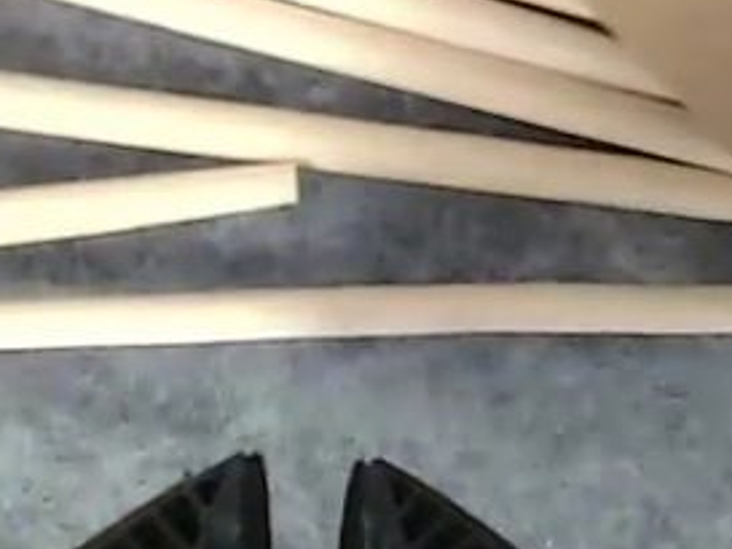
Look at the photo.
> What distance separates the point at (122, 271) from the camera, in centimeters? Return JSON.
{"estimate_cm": 14.0}
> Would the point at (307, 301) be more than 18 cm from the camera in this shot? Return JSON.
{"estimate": false}
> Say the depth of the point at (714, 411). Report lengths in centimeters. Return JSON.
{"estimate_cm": 14.7}
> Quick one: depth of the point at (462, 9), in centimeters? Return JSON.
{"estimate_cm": 12.6}
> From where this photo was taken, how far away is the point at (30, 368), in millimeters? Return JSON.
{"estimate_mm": 143}
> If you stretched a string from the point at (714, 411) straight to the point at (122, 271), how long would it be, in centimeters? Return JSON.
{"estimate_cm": 7.3}
